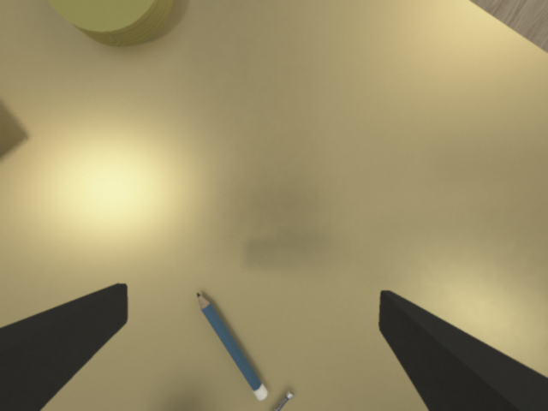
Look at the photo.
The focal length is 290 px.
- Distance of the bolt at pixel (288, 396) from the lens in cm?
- 19.8 centimeters
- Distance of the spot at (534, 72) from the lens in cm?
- 18.4 centimeters
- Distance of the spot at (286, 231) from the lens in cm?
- 19.3 centimeters
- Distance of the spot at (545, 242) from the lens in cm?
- 19.5 centimeters
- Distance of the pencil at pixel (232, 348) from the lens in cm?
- 19.3 centimeters
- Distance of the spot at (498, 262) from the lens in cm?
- 19.6 centimeters
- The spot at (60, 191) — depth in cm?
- 19.0 centimeters
